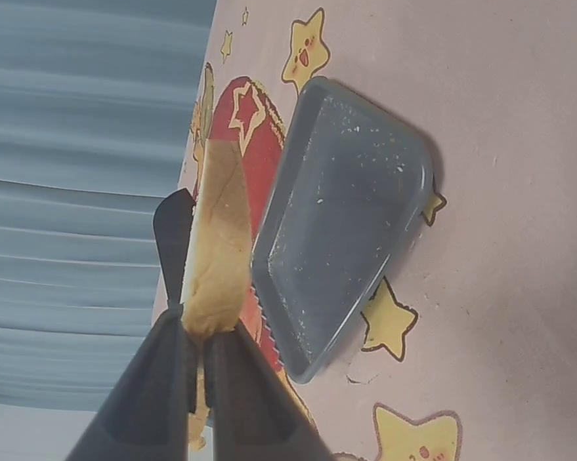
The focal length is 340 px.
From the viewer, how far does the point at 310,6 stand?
195 millimetres

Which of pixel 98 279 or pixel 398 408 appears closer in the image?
pixel 398 408

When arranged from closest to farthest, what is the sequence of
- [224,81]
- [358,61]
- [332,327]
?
[358,61], [332,327], [224,81]

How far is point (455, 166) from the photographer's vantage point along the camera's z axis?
0.398ft

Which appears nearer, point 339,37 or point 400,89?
point 400,89

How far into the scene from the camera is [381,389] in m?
0.16

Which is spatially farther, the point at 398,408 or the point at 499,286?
the point at 398,408

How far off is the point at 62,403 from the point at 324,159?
141.70 inches

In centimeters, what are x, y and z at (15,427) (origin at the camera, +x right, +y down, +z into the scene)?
(-237.6, 208.5, 249.2)

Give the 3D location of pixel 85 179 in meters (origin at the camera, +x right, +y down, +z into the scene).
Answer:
(-0.673, -0.146, 1.000)

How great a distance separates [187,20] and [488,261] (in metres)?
0.89

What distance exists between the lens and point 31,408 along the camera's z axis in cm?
264.0

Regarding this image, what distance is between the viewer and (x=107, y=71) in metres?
0.76

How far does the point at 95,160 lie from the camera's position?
964 mm

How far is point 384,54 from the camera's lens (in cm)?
14.5

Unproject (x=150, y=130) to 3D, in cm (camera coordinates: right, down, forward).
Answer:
(-42.1, -29.9, 96.0)

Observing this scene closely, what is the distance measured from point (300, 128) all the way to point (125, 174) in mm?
1020

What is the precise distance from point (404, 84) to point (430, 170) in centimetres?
4.2

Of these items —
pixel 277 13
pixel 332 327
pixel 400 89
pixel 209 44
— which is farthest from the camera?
pixel 209 44

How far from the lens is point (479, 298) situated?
0.381 ft

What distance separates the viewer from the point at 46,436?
2609 mm

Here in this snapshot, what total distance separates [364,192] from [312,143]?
5.1 centimetres

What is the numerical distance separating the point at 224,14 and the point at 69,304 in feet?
5.50
